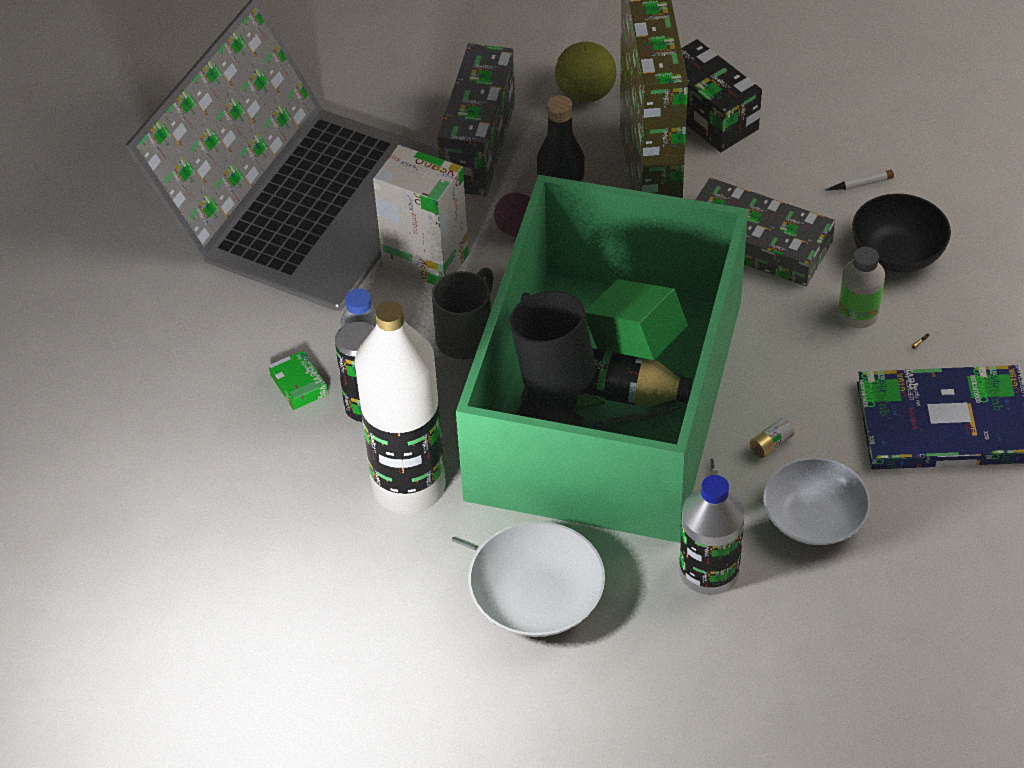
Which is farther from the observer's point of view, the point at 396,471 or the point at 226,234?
the point at 226,234

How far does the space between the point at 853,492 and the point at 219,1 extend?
1.23 m

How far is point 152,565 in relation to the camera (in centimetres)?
252.4

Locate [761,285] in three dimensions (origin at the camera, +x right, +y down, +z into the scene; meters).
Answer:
(0.317, -0.125, 2.770)

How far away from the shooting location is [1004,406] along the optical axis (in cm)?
260.9

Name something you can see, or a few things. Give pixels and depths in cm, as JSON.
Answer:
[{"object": "battery", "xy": [771, 437], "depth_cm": 258.4}, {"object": "box", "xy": [635, 319], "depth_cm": 251.0}]

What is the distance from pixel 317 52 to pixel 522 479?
858mm

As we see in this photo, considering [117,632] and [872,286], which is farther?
[872,286]

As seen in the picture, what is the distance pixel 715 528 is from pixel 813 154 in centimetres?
72.7

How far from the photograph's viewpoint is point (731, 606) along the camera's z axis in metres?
2.46

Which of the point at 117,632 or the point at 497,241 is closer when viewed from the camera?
the point at 117,632

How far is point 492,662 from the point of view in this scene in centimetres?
242.7

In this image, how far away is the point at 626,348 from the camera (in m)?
2.55

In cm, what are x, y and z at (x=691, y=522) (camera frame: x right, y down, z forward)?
(19.7, 15.2, 239.6)

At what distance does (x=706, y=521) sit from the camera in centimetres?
238.5

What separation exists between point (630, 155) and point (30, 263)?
0.79 metres

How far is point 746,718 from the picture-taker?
7.784ft

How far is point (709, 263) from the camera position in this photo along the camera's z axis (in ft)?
8.85
